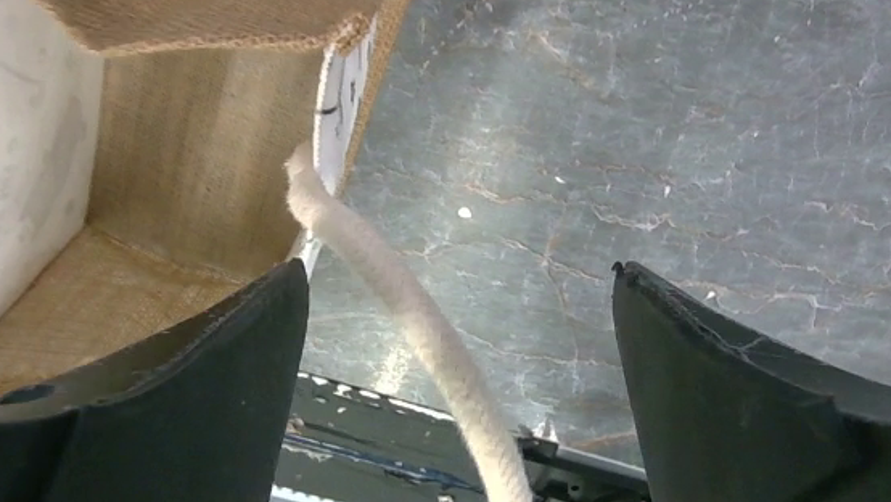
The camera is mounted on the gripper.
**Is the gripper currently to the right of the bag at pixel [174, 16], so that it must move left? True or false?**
True.

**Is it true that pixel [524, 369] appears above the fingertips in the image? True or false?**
False.

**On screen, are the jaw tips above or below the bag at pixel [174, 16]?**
Below.

